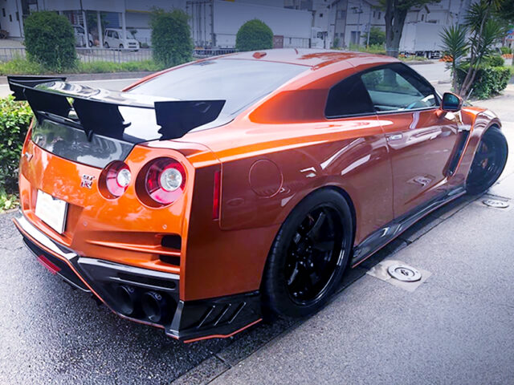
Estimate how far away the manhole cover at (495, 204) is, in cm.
437.1
